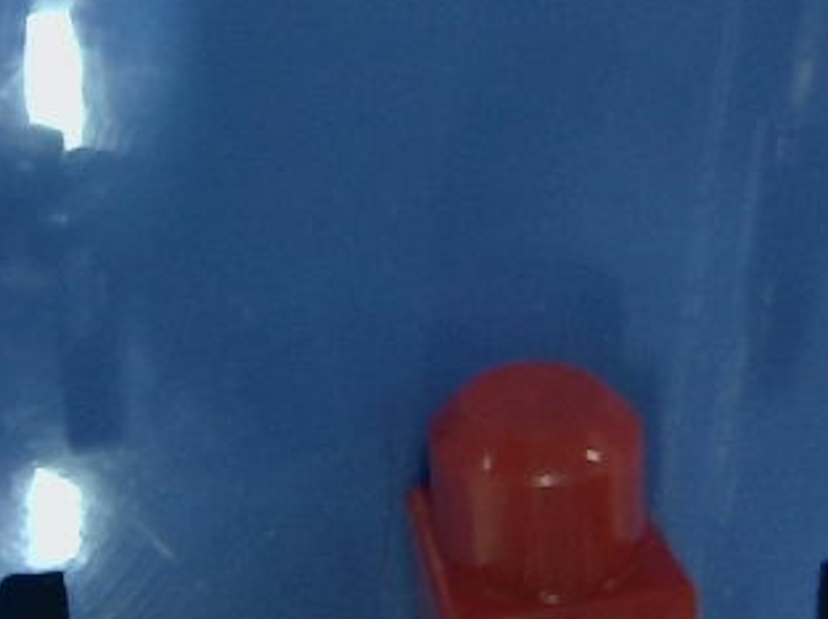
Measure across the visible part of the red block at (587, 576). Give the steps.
Real span ≈ 3.1 cm
Opposite edges: (433, 601), (676, 563)
Apparent span = √((676 - 433)² + (601 - 563)²) = 246 px
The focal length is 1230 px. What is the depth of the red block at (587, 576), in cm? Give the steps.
Distance = focal length · real span / apparent span = 1230 · 3.1 / 246 = 15.5 cm
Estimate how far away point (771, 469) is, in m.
0.18
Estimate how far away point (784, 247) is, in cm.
17.4
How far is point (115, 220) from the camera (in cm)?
16.1
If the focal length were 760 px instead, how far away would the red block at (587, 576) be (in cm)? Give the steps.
Distance = focal length · real span / apparent span = 760 · 3.1 / 246 = 9.6 cm
